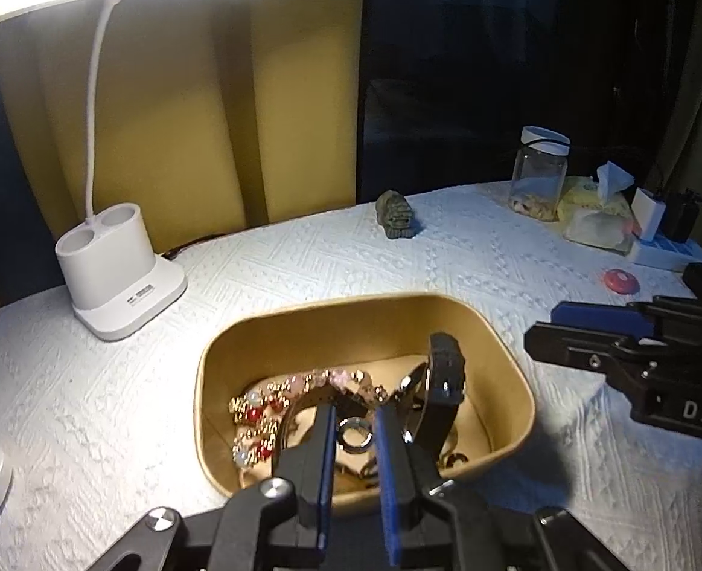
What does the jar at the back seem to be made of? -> Clear glass or plastic.
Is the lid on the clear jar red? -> No, the lid is white.
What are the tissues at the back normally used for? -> They are used for wiping hands, faces or small spills.
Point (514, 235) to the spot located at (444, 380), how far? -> 12.2 inches.
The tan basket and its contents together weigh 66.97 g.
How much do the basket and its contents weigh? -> 66.97 g
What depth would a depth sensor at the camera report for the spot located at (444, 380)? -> 6.1 inches.
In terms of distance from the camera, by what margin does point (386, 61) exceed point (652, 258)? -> 4.7 inches.
